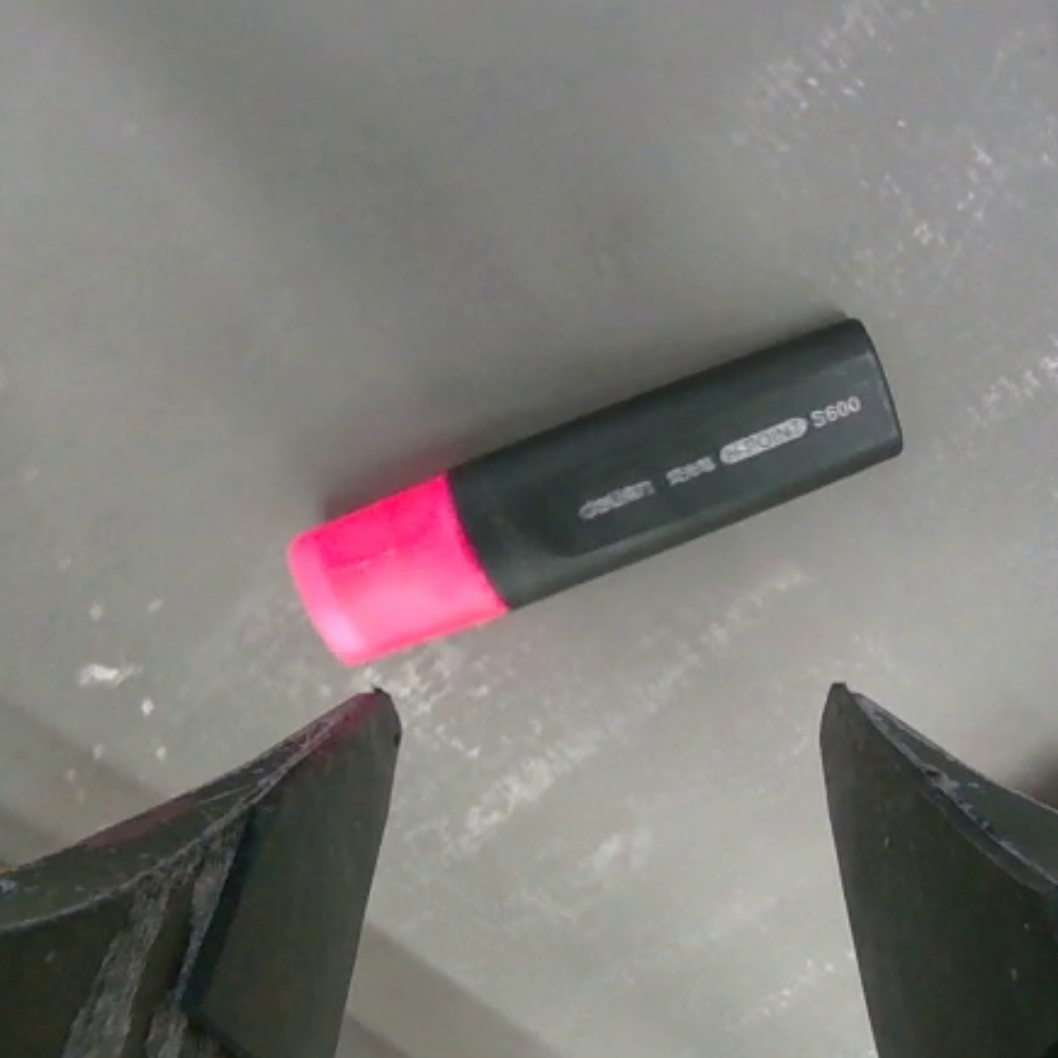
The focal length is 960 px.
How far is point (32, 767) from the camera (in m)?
0.21
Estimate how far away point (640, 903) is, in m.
0.21
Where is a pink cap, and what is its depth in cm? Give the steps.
Position in the image: (385, 575)
Edge pixels: (364, 509), (420, 641)
Span in the image = sqrt((420 - 364)**2 + (641 - 509)**2) = 143 px
True span ~ 2.5 cm
Depth = focal length * true span / span in the image = 960 * 2.5 / 143 = 16.8 cm
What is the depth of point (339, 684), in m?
0.20
